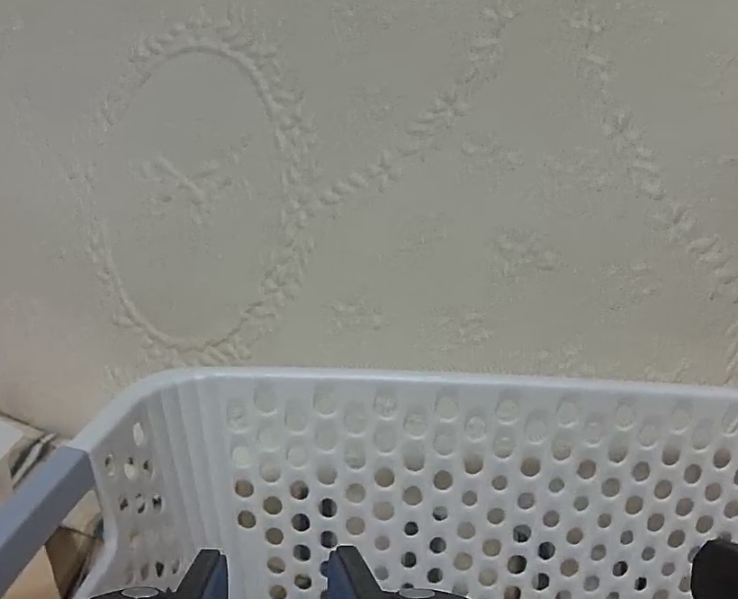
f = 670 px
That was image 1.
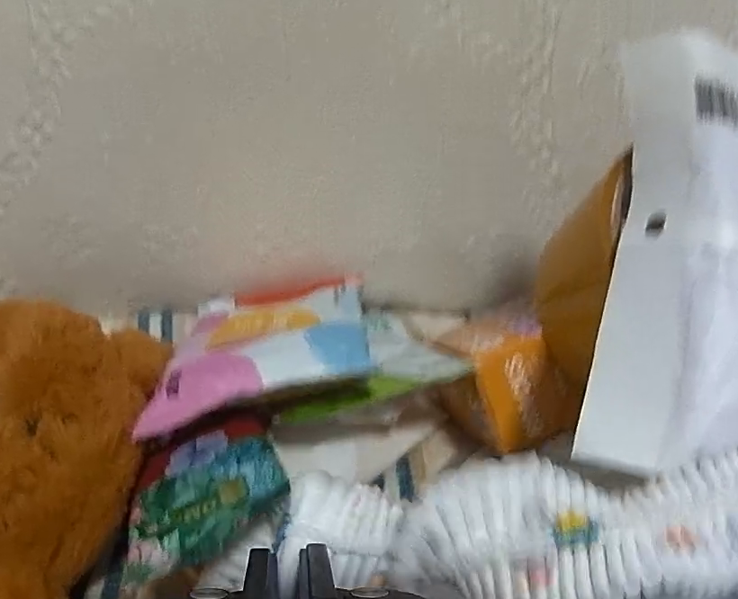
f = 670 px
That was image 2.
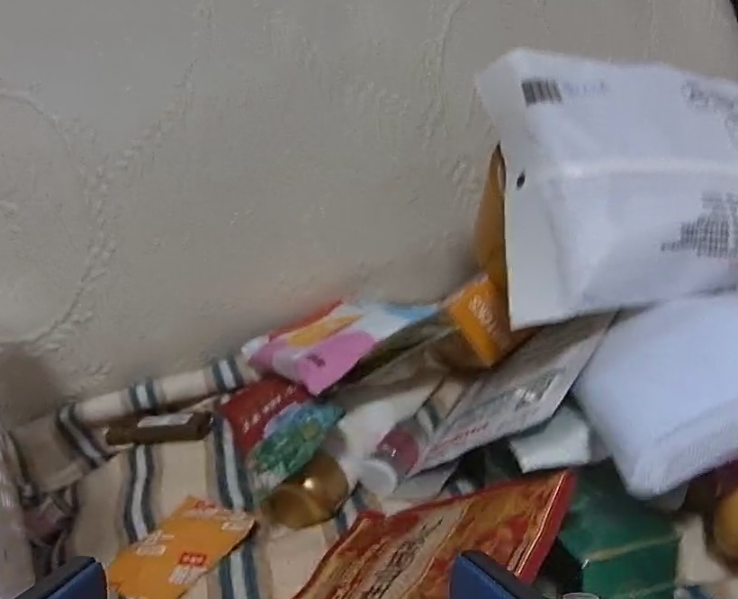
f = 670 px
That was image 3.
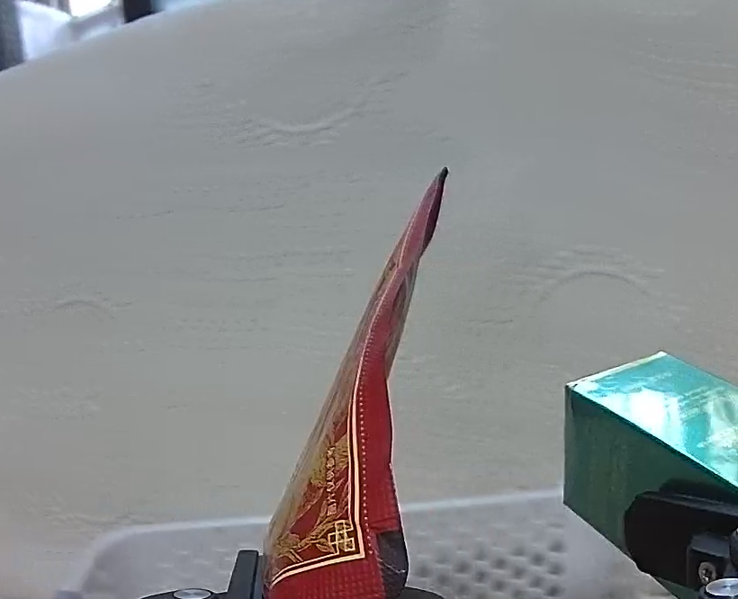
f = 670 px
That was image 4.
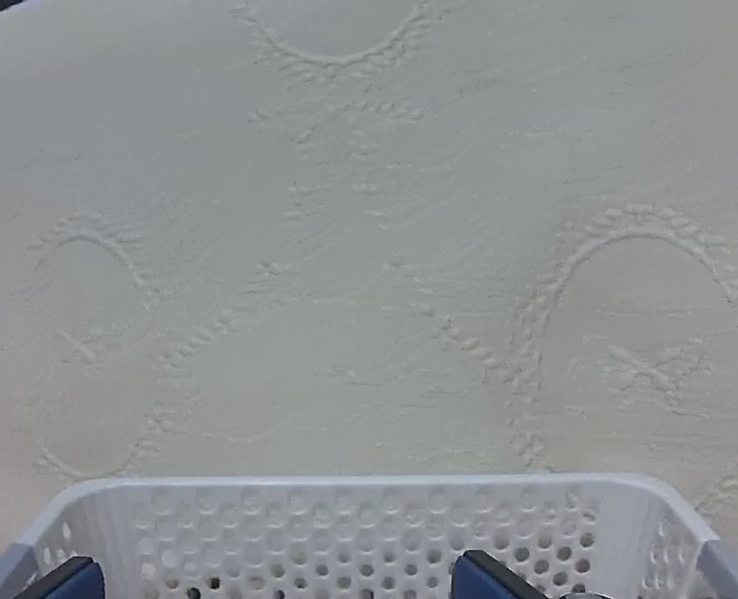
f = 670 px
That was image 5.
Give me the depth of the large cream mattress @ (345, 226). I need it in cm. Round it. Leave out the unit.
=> 42
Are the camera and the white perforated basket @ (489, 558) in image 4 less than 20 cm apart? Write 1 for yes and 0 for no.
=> 0
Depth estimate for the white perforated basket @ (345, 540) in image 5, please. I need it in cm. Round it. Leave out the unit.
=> 33
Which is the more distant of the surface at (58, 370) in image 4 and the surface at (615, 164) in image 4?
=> surface at (58, 370) in image 4
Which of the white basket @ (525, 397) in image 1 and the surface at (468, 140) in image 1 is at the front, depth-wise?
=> white basket @ (525, 397) in image 1
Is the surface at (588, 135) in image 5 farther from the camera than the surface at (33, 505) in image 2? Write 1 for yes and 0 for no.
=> 1
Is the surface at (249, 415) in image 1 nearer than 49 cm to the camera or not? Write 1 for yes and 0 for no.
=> 1
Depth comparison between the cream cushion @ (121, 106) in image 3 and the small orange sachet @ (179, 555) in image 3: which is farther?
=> cream cushion
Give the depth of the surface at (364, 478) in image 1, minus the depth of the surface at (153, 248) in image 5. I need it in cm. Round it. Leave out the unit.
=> -19
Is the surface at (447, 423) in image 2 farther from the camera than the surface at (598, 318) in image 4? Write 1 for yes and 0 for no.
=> 0
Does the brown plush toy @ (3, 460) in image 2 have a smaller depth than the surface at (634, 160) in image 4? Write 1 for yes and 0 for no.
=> 1
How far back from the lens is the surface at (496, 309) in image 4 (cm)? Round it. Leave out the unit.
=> 45
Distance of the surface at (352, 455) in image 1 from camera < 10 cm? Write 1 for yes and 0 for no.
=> 0
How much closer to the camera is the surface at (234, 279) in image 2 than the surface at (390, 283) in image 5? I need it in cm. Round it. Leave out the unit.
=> 10
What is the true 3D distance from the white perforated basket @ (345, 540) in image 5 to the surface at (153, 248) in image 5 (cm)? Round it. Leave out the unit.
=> 25
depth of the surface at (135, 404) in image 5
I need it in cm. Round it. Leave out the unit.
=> 45
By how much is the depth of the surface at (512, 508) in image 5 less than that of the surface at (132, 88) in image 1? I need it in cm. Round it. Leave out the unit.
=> 7
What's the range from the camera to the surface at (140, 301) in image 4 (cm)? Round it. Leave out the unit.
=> 49
